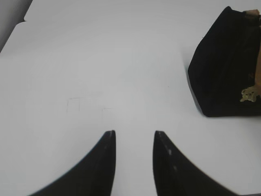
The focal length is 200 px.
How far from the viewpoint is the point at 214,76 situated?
0.982 feet

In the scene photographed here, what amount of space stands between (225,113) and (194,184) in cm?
28.1

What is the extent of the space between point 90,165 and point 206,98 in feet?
0.911

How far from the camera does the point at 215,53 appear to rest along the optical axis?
0.291 metres

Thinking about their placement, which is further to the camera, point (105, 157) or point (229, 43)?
point (229, 43)

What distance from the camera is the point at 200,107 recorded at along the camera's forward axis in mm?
336

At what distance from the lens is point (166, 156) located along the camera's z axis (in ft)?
0.290

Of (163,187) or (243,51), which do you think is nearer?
(163,187)

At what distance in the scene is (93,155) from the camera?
0.287 ft

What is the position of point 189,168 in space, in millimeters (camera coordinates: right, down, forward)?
(23, 30, 79)

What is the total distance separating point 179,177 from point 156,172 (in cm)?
3.7

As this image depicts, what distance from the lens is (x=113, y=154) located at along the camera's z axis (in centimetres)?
10.6

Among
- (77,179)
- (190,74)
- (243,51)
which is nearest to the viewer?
(77,179)

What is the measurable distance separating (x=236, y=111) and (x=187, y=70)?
0.120m

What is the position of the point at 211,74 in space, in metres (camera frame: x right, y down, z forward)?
(0.121, -0.026, 0.305)

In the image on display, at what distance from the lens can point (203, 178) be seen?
7.3 centimetres

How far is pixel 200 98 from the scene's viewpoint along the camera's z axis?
1.100ft
